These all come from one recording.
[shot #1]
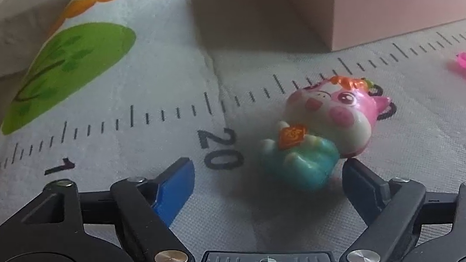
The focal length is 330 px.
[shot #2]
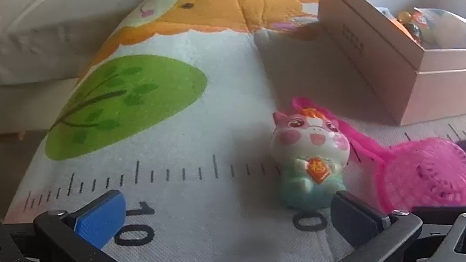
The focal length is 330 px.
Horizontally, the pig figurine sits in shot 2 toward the right.
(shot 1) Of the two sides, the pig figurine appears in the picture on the right.
